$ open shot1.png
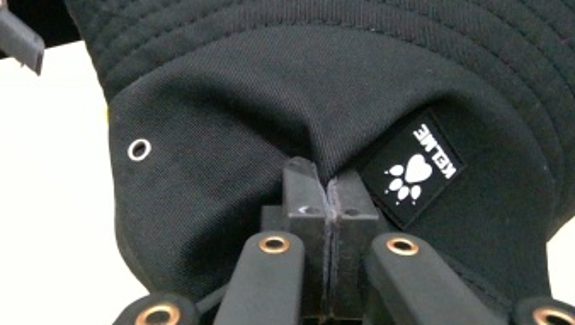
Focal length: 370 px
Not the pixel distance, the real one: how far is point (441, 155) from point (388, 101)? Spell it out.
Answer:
one inch
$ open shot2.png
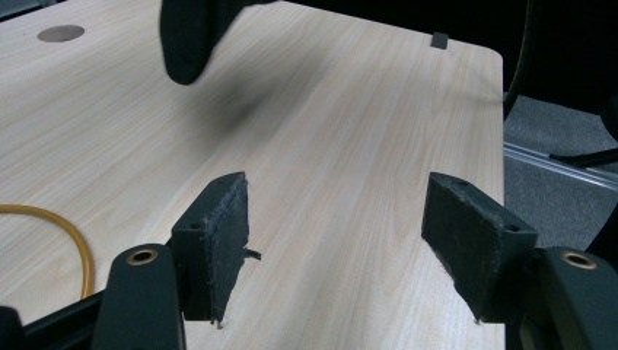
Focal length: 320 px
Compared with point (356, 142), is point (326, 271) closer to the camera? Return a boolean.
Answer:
true
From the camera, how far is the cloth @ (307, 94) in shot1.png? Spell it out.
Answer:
four inches
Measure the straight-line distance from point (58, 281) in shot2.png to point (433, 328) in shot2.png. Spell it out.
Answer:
nine inches
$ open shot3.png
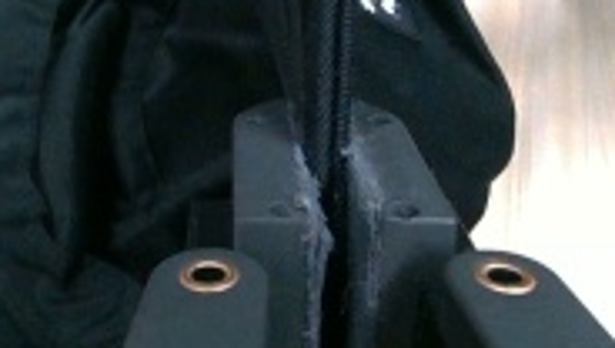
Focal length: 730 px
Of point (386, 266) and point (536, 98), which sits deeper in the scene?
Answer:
point (536, 98)
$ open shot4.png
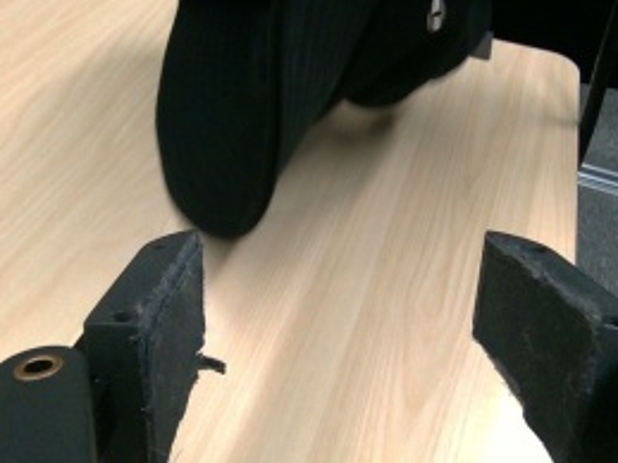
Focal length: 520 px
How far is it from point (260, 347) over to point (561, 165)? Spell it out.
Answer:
nine inches
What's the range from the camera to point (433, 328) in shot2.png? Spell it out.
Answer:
seven inches
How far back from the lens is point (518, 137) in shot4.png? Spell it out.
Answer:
fifteen inches
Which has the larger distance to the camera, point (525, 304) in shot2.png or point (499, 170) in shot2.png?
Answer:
point (499, 170) in shot2.png
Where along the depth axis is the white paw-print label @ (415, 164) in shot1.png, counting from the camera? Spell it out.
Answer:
five inches
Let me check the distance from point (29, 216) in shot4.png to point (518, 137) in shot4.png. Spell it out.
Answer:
thirteen inches
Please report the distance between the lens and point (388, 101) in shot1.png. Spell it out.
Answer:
four inches
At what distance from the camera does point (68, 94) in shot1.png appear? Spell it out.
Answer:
eighteen inches
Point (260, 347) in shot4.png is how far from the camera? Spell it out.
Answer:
ten inches
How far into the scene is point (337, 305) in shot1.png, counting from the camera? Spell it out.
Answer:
three inches
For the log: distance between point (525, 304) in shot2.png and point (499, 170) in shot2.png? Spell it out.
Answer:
nine inches
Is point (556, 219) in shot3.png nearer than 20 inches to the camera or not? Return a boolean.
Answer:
true
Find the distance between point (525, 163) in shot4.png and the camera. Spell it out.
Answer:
fourteen inches
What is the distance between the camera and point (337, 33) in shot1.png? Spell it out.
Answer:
five inches
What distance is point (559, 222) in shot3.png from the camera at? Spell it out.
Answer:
eleven inches
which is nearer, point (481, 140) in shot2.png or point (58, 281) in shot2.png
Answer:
point (58, 281) in shot2.png
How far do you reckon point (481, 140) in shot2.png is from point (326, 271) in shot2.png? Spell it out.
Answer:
eight inches
